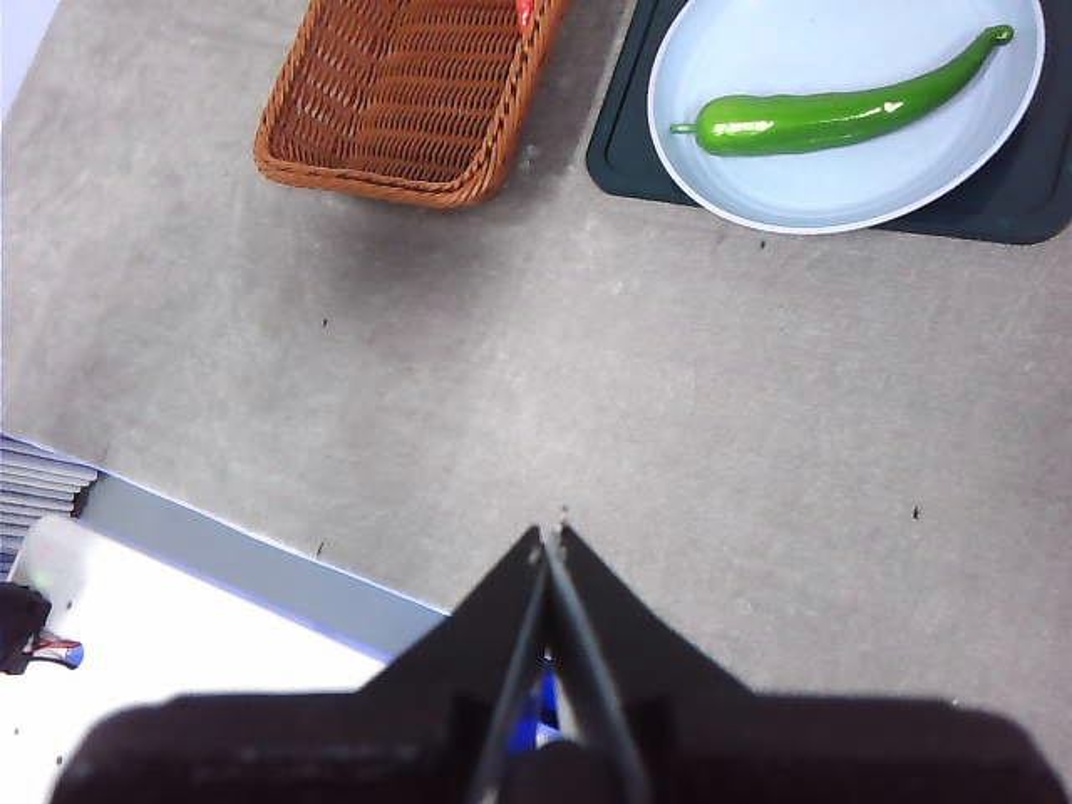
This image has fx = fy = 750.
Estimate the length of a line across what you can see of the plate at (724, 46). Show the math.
Actual size ~ 18.9 cm
Edges: (649, 117), (1020, 117)
Size in the image = 1020 - 649 = 371 px
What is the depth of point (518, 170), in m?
0.500
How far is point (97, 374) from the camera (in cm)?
60.0
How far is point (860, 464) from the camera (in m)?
0.378
